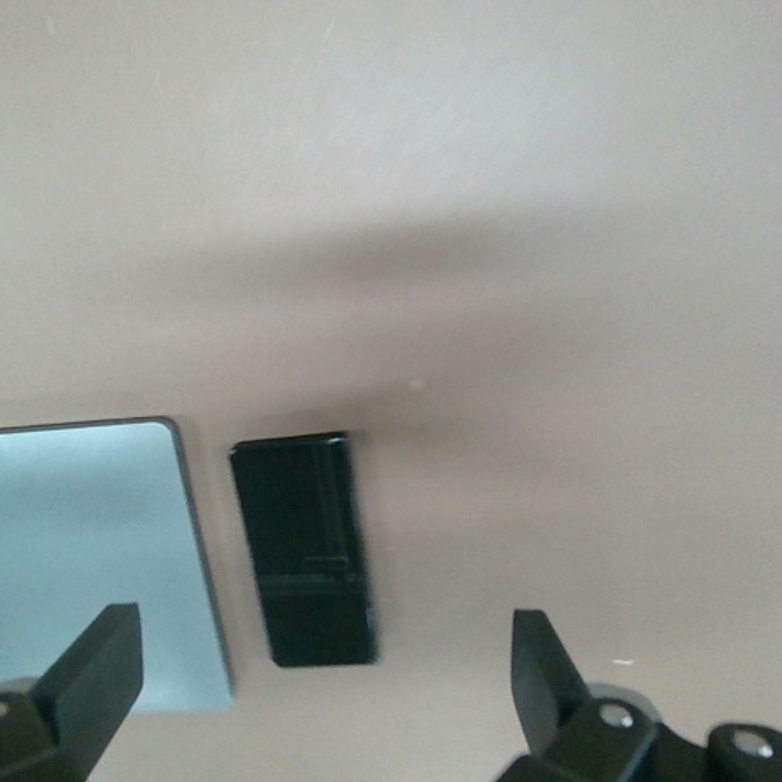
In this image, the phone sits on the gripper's left.
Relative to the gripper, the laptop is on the left.
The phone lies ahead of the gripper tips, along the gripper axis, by nine inches.
